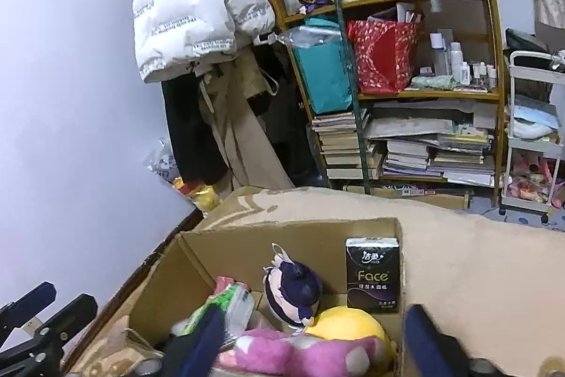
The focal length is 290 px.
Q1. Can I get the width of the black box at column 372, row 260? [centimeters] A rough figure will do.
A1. About 5 cm, judging by the image.

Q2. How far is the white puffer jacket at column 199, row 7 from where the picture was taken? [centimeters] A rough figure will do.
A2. Somewhere near 56 cm.

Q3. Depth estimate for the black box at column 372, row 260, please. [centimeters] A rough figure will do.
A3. 24 cm from the camera.

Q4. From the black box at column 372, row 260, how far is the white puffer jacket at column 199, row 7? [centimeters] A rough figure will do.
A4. I'd say 79 cm.

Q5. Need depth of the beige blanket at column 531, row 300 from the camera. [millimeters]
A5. 254 mm.

